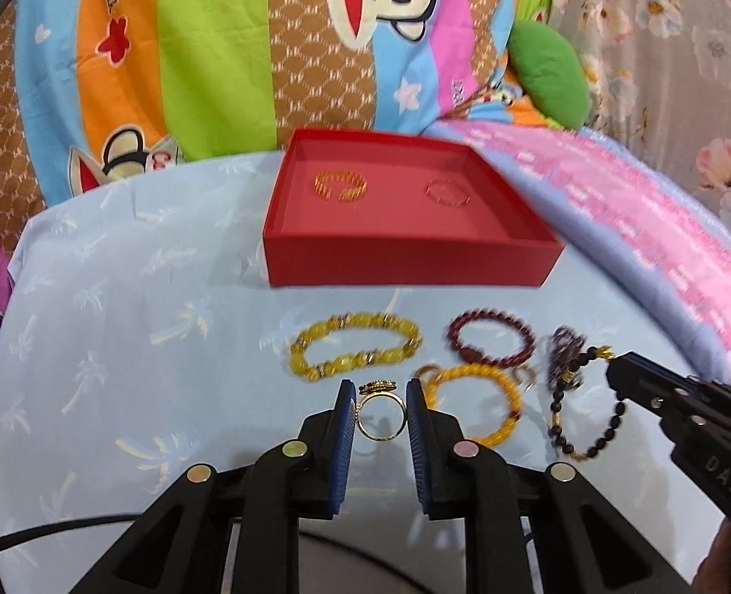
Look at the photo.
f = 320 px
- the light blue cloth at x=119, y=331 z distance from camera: 19.1 centimeters
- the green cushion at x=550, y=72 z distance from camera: 57.4 centimeters
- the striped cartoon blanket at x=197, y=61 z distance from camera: 26.0 centimeters
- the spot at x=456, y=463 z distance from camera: 6.9 centimeters
